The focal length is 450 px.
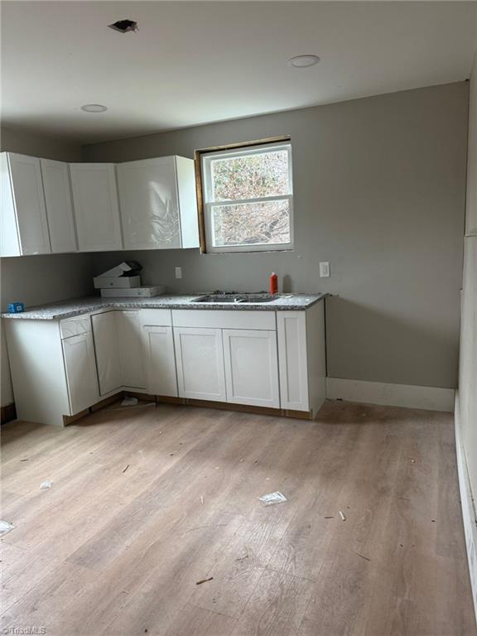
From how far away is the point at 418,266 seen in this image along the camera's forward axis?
10.9 ft

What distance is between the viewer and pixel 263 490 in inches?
98.9

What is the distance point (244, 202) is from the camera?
3.95 meters

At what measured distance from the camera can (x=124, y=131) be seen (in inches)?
157

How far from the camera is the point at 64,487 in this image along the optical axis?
8.77ft

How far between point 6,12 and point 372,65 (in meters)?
1.94

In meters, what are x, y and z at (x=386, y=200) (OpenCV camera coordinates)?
(1.11, -0.88, 3.37)

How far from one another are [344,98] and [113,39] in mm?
1851

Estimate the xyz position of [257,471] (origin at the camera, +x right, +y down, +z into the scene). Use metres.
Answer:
(0.12, 0.93, 2.72)

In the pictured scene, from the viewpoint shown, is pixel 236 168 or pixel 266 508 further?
pixel 236 168

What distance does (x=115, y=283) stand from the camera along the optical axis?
14.2 ft

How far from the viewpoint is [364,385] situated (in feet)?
12.0

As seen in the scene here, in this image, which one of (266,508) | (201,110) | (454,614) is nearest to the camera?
(454,614)

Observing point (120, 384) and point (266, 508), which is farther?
point (120, 384)

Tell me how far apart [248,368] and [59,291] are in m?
2.04

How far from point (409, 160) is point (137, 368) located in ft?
9.04

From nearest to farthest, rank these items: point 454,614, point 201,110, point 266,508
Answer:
1. point 454,614
2. point 266,508
3. point 201,110

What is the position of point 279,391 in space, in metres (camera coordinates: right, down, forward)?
(0.31, 0.56, 3.41)

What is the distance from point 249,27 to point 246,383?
2.36m

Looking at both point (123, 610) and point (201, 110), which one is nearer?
point (123, 610)

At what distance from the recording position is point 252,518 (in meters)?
2.27

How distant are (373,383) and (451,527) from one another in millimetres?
1586

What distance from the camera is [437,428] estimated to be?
312cm
